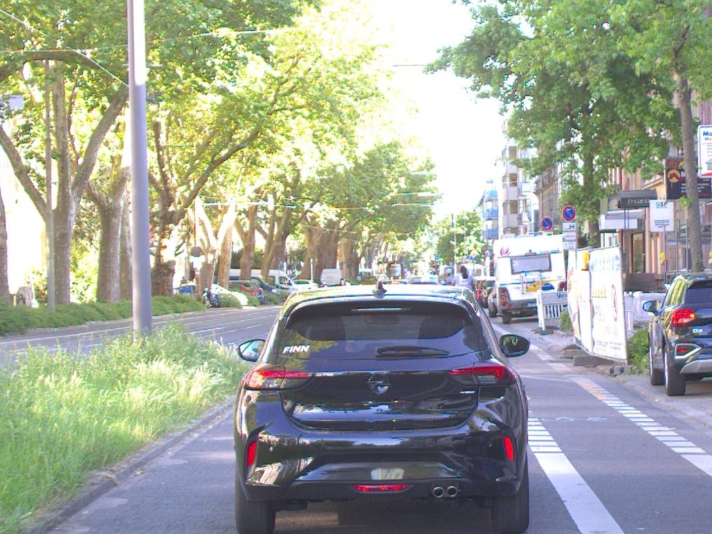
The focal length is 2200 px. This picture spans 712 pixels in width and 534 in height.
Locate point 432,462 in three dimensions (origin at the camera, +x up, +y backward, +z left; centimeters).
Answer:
(-104, -1173, -41)

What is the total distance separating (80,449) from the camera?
14.8m

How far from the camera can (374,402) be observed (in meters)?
11.9

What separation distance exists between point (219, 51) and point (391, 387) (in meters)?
53.7

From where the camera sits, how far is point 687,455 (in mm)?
18354

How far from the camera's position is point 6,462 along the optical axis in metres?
13.2

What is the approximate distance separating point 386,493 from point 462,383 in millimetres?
722

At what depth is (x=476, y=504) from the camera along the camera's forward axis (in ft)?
40.1

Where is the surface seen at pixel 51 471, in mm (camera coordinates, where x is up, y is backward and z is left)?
(-1245, -13566, 1865)

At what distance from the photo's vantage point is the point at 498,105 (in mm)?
56260

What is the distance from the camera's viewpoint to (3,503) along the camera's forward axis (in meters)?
12.2

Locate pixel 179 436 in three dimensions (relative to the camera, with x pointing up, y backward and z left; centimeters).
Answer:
(-149, -1952, 155)

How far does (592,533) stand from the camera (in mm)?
12968

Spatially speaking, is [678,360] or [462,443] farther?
[678,360]

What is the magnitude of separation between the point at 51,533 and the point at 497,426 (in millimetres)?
2620

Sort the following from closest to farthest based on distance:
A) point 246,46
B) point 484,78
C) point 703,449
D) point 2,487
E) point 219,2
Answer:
point 2,487 → point 703,449 → point 484,78 → point 219,2 → point 246,46

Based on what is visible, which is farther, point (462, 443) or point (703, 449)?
point (703, 449)

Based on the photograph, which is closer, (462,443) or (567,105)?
(462,443)

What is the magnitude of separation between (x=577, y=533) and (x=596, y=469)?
394 cm

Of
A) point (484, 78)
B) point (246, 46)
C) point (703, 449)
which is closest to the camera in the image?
point (703, 449)

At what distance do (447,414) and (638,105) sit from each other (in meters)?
40.3

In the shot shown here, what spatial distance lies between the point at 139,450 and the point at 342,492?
535 cm

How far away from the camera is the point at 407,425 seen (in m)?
11.9
